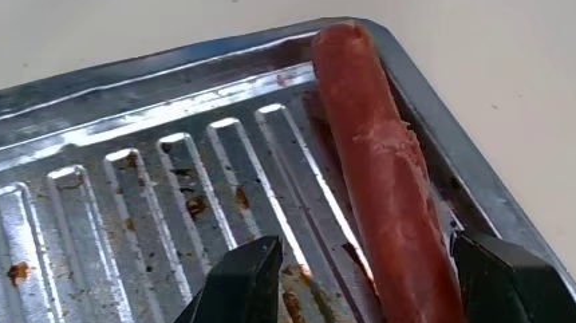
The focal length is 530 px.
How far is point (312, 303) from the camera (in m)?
0.122
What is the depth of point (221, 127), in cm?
14.3
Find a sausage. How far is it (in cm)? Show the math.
Position in the image: (390, 208)
Opposite edges: (362, 234), (437, 211)
Size in pixels = sqrt((437 - 362)^2 + (234 - 211)^2) = 78 px
Actual size ≈ 1.7 cm
Distance from the camera = focal length * actual size / size in pixels = 530 * 1.7 / 78 = 11.6 cm
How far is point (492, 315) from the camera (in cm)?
8.0
